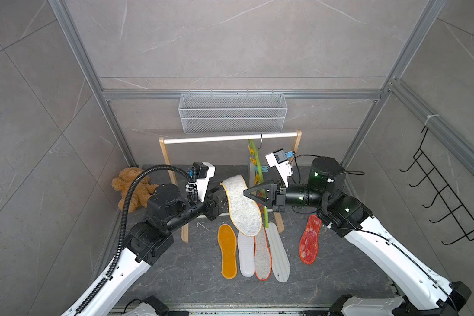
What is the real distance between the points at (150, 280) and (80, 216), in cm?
36.0
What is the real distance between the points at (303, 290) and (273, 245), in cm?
19.9
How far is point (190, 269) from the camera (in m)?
0.869
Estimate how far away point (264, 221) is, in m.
0.691
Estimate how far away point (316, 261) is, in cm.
89.0
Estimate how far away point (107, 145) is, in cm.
101.6
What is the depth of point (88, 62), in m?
0.827
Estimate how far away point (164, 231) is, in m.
0.483
